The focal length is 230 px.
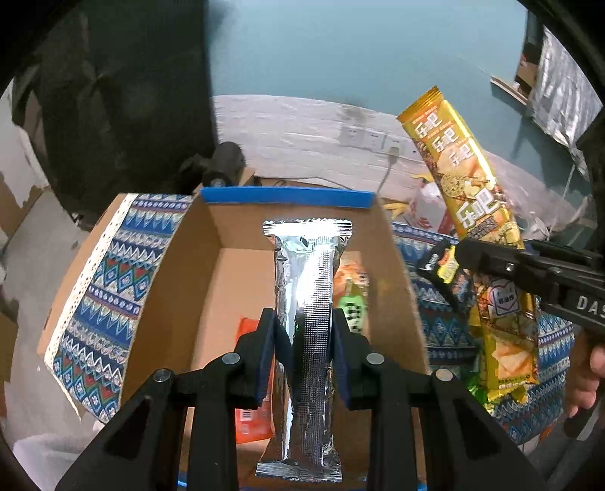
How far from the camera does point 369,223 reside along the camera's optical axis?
0.28 metres

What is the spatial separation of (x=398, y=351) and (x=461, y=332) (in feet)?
0.64

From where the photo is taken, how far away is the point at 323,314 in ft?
0.34

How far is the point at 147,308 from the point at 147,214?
29.1 cm

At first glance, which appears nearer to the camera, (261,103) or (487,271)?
(487,271)

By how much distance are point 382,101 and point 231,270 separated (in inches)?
29.46

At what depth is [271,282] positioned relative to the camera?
1.033ft

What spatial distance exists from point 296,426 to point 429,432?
6.7 cm

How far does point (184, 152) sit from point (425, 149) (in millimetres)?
772

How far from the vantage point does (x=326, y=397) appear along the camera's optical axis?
9.6 centimetres

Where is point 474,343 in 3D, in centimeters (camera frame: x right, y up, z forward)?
(27.8, -14.2, 27.3)

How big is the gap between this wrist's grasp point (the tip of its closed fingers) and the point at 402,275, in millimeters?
110

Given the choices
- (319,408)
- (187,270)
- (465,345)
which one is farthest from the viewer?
(465,345)

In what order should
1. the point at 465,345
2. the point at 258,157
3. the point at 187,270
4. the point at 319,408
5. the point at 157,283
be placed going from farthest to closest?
the point at 258,157, the point at 465,345, the point at 187,270, the point at 157,283, the point at 319,408

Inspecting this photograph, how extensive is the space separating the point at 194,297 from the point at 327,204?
0.20m

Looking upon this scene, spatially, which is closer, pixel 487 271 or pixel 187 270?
pixel 487 271

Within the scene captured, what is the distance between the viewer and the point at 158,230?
1.174ft

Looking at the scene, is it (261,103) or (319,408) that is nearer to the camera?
(319,408)

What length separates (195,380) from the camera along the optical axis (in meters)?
0.07

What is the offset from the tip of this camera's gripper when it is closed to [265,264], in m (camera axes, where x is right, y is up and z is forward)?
(-0.051, 0.021, 0.202)

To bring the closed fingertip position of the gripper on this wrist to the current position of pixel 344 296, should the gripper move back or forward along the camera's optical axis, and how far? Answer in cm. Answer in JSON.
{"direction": "forward", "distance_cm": 10.4}

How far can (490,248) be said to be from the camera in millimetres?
99

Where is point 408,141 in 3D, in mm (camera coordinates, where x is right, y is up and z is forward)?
(411, 432, 741)

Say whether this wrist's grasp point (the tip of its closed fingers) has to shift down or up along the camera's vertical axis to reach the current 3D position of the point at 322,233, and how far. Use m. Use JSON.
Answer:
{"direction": "up", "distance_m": 0.046}

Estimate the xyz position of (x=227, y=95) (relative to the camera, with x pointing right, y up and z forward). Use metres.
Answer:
(-0.276, 0.601, 0.693)

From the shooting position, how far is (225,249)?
0.35m

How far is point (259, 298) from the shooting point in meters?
0.30
